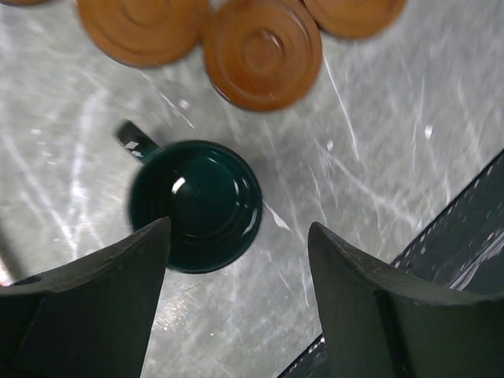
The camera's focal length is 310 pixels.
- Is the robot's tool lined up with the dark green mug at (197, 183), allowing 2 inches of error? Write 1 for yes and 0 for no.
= 0
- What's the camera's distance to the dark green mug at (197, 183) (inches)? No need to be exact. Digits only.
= 11
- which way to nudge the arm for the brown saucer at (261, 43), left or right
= right
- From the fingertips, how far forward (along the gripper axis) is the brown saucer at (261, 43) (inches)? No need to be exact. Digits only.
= 8
